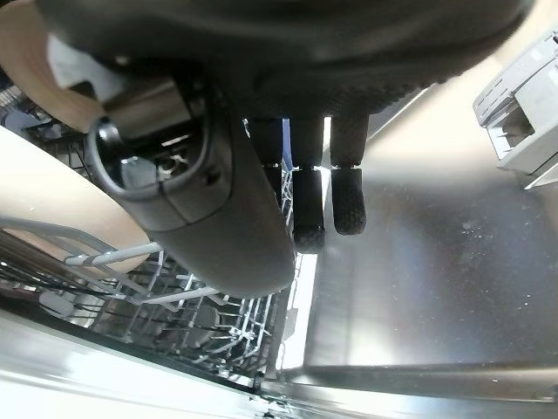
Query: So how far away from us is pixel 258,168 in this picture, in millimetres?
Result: 69
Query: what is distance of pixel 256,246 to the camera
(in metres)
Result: 0.078
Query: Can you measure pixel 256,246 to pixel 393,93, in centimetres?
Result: 5.2
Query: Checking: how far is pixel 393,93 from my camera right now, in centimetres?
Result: 6.0
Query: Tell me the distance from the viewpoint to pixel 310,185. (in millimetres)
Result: 133
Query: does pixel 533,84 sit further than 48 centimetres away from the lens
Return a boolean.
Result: false
